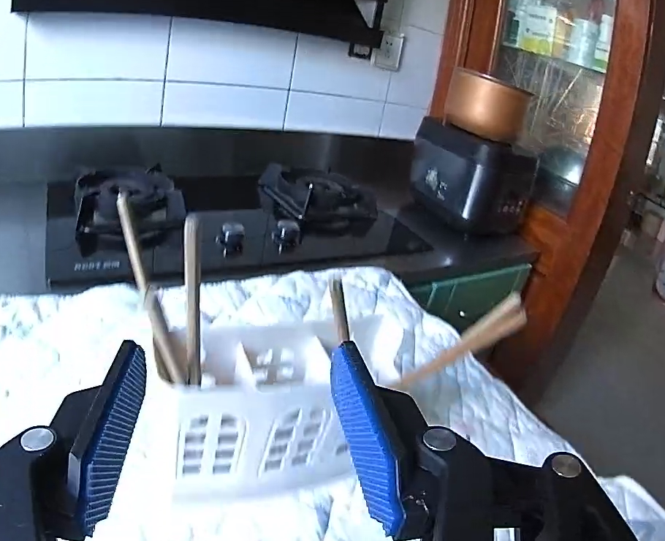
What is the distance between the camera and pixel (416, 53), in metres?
approximately 1.241 m
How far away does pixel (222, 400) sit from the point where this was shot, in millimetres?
approximately 259 mm
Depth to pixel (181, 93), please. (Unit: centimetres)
approximately 95.0 cm
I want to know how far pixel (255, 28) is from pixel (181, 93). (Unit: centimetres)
approximately 24.1 cm
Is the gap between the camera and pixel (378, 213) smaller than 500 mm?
no
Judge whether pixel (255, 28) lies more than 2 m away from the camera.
no
